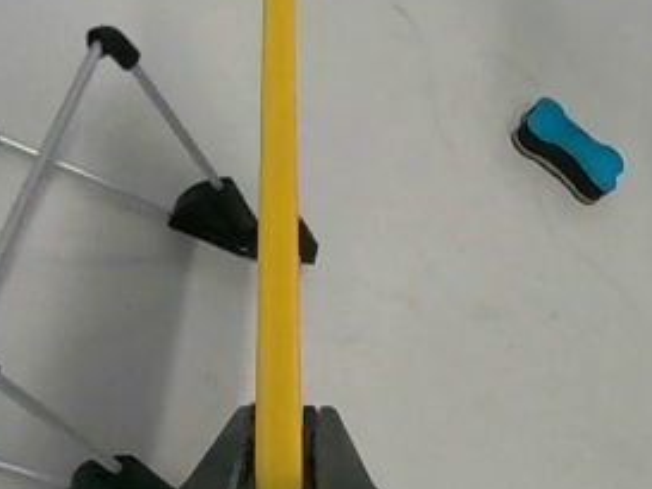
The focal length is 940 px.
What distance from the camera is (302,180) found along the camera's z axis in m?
0.524

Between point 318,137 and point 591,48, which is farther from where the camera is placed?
point 591,48

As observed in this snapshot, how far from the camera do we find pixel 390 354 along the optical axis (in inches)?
19.43

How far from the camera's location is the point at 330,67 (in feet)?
1.879

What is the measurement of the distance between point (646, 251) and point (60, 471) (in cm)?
40.9

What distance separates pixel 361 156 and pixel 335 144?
0.017 metres

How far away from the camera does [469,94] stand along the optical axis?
618 mm

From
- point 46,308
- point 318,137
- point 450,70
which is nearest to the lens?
point 46,308

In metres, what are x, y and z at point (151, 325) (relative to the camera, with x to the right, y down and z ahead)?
(-0.082, 0.039, 0.442)

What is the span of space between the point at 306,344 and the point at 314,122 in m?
0.141

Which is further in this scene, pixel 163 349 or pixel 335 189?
pixel 335 189

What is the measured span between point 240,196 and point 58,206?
0.086m

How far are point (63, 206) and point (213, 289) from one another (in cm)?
8.2

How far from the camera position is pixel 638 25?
2.437ft

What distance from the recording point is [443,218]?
1.823 feet

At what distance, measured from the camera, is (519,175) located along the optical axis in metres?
0.603

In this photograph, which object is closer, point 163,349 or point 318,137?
point 163,349

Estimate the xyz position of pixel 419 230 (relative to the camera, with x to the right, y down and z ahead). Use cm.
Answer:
(5.4, -0.8, 54.4)

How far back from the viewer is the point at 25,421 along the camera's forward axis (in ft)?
1.297

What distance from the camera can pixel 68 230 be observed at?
17.57 inches

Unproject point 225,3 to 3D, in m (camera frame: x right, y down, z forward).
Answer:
(-0.058, -0.140, 0.560)

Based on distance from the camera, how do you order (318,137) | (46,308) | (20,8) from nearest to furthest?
(46,308) < (20,8) < (318,137)
